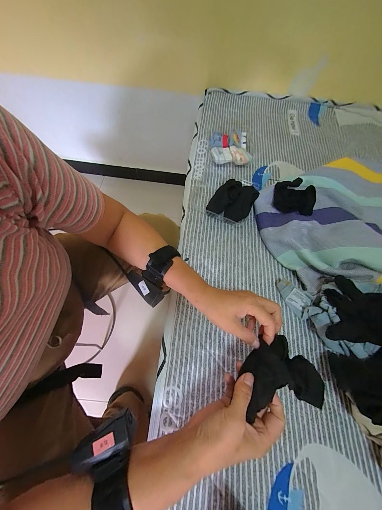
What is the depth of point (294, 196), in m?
0.418
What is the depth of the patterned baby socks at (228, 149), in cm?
52.5
